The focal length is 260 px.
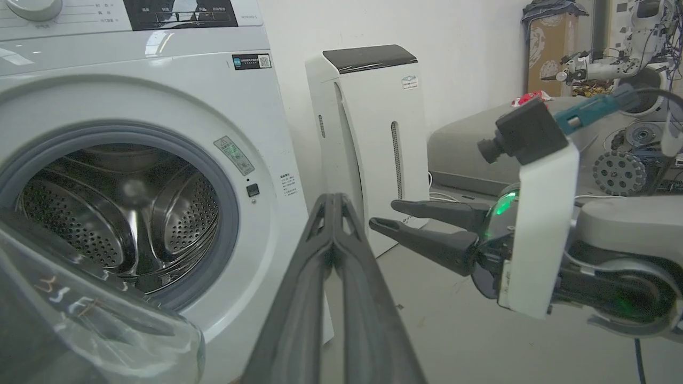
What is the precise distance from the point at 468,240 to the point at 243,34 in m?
0.46

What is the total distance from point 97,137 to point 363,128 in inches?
24.69

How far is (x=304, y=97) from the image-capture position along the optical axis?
3.460 feet

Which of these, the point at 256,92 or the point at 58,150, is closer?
the point at 58,150

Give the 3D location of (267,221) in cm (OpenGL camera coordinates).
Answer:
(-14.4, -7.1, -52.7)

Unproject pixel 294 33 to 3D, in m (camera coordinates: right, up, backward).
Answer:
(-0.169, 0.585, -0.979)

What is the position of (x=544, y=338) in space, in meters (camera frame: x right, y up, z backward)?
(0.509, -0.378, -0.612)

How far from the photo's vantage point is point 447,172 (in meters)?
1.27

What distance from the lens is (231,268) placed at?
50.2 cm

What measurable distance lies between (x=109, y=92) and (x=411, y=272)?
0.91 meters

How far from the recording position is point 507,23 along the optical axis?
1.60 m

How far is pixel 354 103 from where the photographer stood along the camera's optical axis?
0.78 meters

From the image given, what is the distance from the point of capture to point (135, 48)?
351mm

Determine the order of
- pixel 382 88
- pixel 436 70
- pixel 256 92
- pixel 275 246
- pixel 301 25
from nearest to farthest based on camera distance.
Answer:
1. pixel 256 92
2. pixel 275 246
3. pixel 382 88
4. pixel 301 25
5. pixel 436 70

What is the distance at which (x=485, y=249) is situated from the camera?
0.17 m

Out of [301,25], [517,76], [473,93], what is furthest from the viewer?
[517,76]

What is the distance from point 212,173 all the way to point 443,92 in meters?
1.34

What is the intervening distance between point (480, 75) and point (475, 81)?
2.54 inches

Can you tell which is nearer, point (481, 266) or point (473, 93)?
point (481, 266)

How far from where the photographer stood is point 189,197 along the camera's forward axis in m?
0.49

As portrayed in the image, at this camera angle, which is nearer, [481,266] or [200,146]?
[481,266]

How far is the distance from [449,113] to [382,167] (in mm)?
833

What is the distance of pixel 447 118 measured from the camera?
1.48m
